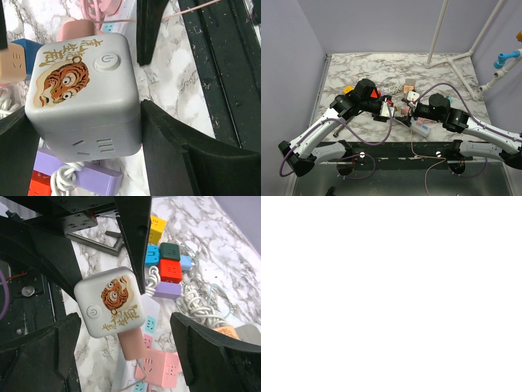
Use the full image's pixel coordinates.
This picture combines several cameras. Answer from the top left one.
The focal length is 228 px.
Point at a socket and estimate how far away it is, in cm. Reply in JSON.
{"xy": [84, 91], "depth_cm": 10.8}
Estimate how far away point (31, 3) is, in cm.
47.2
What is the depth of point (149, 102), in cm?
13.6
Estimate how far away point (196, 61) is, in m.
0.357
